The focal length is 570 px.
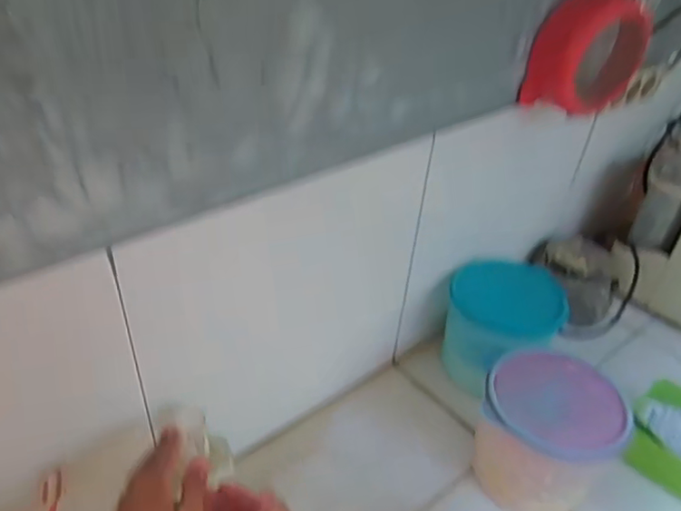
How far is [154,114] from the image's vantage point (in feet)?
1.451

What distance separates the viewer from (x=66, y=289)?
608mm

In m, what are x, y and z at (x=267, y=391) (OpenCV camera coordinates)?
(-0.091, 0.169, 0.695)

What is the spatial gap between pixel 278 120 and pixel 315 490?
440 mm

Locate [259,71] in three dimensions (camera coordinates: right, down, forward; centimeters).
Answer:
(-6.9, -15.3, 48.2)

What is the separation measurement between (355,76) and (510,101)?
0.289 meters

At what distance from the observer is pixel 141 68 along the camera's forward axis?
419mm

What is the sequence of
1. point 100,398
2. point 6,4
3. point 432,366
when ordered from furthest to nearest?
point 432,366 → point 100,398 → point 6,4

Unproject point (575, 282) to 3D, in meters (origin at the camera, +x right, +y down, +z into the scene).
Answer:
(0.400, 0.048, 0.986)

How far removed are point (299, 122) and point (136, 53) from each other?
0.547ft

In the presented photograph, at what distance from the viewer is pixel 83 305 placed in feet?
2.038

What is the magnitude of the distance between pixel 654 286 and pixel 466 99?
576mm

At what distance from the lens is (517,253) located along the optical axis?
1.029 metres

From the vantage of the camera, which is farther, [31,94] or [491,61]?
[491,61]

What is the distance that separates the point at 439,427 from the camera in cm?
80.2

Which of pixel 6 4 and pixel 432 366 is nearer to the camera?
pixel 6 4

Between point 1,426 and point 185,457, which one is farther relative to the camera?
point 1,426

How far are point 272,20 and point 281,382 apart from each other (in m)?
0.420

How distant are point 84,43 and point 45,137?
0.070 metres

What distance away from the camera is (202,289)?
69.0 cm

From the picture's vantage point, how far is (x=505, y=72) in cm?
72.2

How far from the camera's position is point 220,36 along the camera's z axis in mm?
444

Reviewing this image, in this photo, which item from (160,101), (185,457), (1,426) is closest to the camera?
(160,101)
